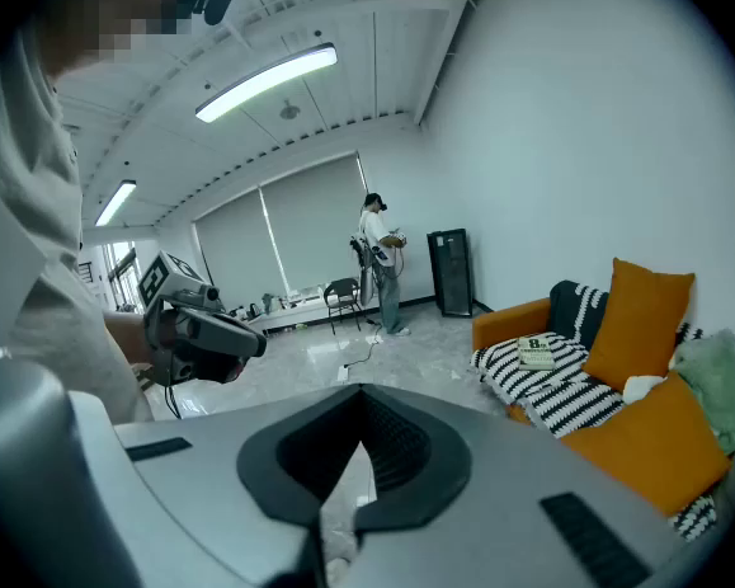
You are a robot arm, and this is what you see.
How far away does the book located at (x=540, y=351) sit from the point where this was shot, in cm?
Approximately 77.9 centimetres.
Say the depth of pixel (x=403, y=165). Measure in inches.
Approximately 100.7 inches.
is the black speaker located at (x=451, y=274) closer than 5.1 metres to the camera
Yes.
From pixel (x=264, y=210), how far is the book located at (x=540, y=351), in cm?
Approximately 387.3 centimetres.
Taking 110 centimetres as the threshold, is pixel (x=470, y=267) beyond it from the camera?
Yes.
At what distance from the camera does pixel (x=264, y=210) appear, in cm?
Approximately 295.3 centimetres.
